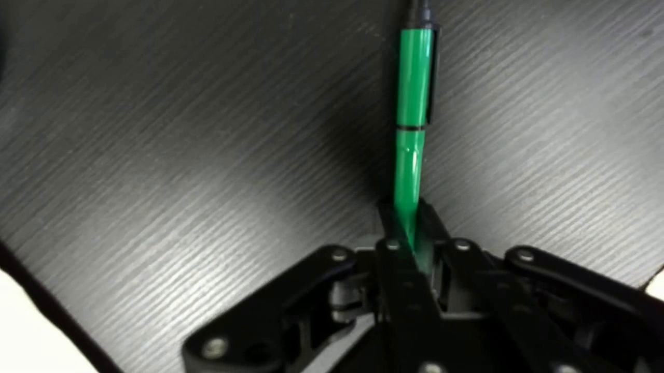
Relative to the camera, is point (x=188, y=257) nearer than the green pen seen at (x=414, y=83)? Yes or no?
No.
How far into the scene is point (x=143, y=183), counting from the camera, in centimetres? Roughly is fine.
Roughly 16 cm.
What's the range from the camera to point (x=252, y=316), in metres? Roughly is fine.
Roughly 0.09 m.
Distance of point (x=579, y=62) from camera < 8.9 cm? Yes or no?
No.
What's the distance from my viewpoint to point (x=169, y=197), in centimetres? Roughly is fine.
Roughly 17 cm.
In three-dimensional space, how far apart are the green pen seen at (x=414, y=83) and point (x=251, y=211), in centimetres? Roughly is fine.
Roughly 9 cm.
